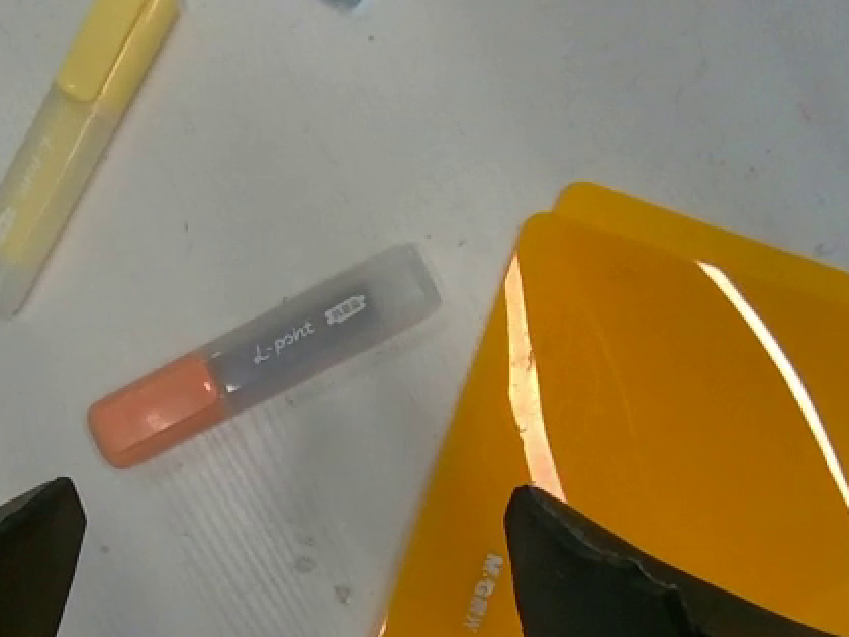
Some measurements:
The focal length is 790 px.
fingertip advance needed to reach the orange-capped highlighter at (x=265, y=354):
9.3 centimeters
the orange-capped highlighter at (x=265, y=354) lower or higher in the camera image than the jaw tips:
higher
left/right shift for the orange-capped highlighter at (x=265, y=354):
1.4 centimeters to the left
